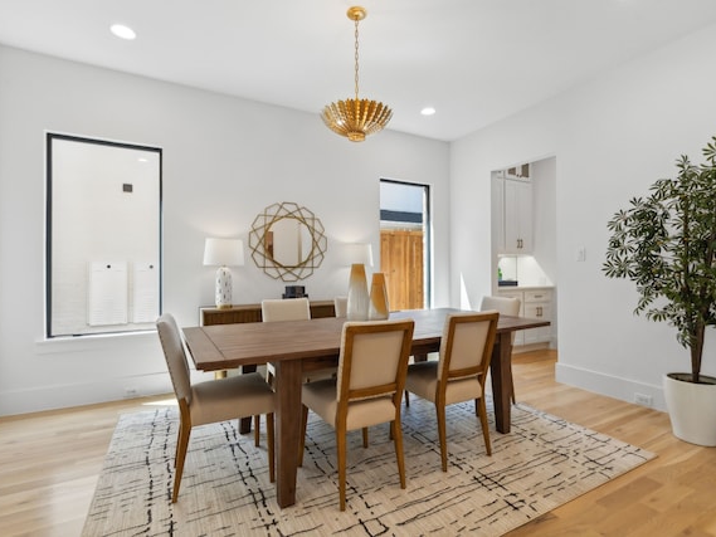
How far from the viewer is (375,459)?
2.37 metres

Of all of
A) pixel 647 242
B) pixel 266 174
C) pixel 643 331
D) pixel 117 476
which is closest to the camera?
pixel 117 476

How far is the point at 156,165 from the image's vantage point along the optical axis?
378 centimetres

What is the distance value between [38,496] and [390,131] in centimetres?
459

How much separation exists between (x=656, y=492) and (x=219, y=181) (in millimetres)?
4050

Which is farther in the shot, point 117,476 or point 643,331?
point 643,331

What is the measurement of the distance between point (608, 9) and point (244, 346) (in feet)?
10.4

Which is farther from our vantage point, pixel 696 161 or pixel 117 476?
pixel 696 161

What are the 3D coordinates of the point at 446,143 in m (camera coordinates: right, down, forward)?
(1.22, -1.71, 5.45)

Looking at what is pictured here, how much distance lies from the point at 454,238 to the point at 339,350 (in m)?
3.78

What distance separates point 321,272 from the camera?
4.52m

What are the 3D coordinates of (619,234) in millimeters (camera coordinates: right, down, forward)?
(2051, -266, 3075)

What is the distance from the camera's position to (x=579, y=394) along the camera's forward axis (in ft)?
11.7

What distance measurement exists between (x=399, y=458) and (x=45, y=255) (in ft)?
10.8

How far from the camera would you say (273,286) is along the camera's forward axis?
14.0 feet

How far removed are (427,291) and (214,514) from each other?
397cm

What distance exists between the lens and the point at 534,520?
5.91 feet

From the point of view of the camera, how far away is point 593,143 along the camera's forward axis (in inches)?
143

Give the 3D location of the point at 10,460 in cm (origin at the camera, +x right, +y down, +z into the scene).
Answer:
(-209, 116, 243)

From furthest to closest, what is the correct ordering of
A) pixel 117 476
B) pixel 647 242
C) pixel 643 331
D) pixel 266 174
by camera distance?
pixel 266 174 → pixel 643 331 → pixel 647 242 → pixel 117 476

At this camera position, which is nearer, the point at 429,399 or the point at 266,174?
the point at 429,399

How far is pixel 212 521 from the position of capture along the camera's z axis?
1.82 metres

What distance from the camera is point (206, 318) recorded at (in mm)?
3562
